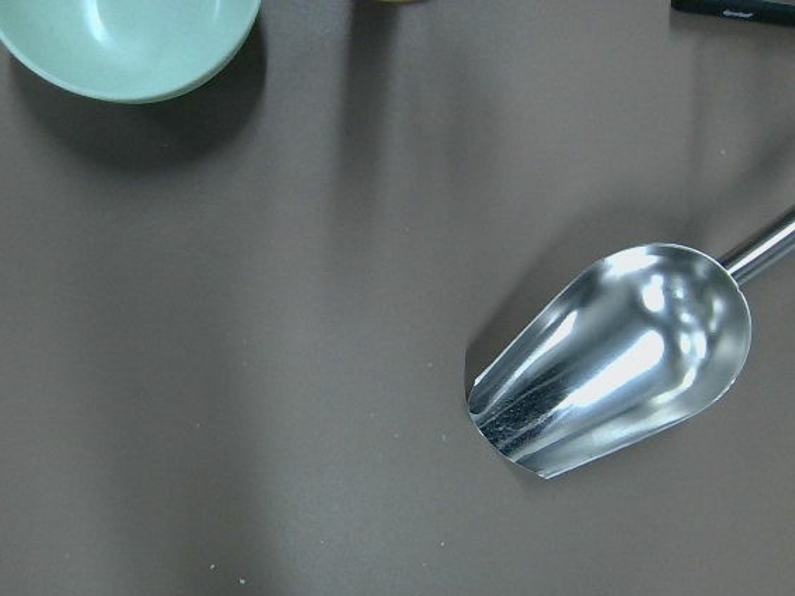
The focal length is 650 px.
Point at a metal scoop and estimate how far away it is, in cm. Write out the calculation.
Position in the image: (643, 341)
Edge pixels: (607, 258), (682, 419)
Apparent size = sqrt((682 - 607)**2 + (419 - 258)**2) = 178 px
Real size ~ 9.8 cm
Depth = focal length * real size / apparent size = 650 * 9.8 / 178 = 35.8 cm
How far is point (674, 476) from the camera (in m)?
0.39
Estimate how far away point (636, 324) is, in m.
0.35
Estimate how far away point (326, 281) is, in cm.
36.7
